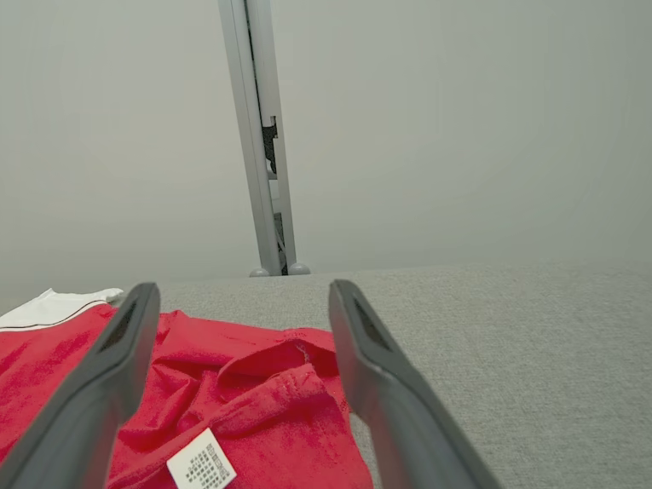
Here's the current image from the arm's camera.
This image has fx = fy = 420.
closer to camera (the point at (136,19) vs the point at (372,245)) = The point at (136,19)
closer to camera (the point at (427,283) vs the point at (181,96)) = The point at (427,283)
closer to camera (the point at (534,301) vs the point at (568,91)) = The point at (534,301)
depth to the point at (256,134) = 67.1 centimeters
